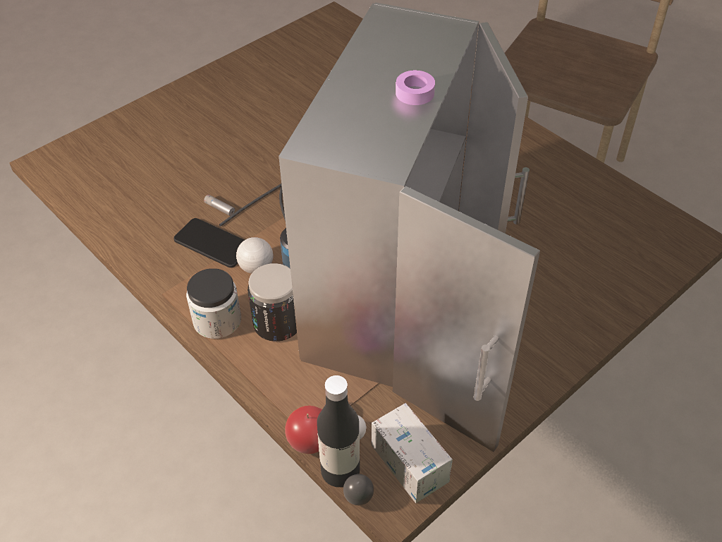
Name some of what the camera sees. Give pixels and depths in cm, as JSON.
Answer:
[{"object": "battery", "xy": [219, 205], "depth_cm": 170.0}]

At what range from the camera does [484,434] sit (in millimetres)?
1332

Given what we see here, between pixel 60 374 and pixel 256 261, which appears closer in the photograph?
pixel 256 261

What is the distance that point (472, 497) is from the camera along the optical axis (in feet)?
7.458

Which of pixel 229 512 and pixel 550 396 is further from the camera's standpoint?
pixel 229 512

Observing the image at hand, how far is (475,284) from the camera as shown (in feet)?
3.650

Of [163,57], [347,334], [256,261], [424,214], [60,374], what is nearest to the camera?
[424,214]

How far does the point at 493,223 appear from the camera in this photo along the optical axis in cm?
142.9

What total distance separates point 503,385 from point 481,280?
0.642ft

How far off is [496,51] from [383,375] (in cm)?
53.9

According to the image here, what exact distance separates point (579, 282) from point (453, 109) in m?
0.396

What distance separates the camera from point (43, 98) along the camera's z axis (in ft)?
11.187

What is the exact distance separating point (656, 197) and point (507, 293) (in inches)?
30.68

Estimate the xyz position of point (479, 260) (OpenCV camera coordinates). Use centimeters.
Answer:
(14.7, -1.3, 107.7)

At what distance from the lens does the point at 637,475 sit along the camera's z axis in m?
2.311

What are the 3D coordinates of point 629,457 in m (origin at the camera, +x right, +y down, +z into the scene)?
(0.726, 0.503, 2.346)

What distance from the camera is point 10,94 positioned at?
3429 mm

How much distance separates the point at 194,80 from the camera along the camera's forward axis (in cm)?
199.7
